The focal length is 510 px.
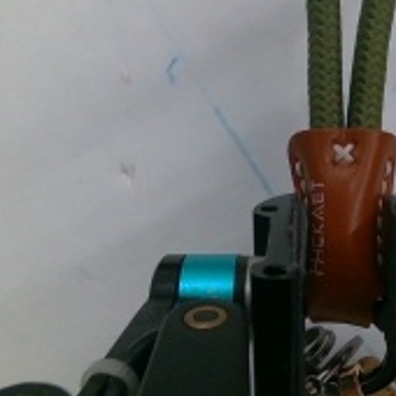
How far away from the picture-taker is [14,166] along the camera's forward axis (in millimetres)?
166

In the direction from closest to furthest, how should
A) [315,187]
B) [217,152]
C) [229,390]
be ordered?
[229,390], [315,187], [217,152]

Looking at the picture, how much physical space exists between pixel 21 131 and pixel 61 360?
7.0cm

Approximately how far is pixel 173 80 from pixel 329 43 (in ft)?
0.252

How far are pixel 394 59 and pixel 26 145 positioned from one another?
4.44 inches

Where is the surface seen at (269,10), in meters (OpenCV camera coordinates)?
(0.021, -0.056, 0.150)

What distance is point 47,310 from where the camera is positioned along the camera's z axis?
0.160 metres

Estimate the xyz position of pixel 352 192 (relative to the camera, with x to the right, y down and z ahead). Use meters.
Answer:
(0.026, -0.001, 0.083)

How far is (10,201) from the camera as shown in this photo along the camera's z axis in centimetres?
16.5

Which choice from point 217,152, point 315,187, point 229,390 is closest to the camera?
point 229,390

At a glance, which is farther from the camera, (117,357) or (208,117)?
(208,117)

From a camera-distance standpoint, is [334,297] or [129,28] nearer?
[334,297]

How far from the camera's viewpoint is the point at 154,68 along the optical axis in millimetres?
157

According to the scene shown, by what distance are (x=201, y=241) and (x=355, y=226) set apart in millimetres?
70

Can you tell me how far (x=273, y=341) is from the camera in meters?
0.074

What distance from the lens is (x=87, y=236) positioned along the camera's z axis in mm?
158

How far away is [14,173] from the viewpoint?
16.6 centimetres

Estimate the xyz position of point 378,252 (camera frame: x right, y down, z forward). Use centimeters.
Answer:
(3.3, 1.0, 8.8)

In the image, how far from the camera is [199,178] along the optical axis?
5.96 inches

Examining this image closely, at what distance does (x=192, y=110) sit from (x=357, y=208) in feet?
0.263

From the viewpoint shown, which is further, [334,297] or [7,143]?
[7,143]

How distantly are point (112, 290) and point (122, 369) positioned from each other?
0.085 m

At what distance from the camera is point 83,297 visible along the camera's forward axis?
0.516 ft
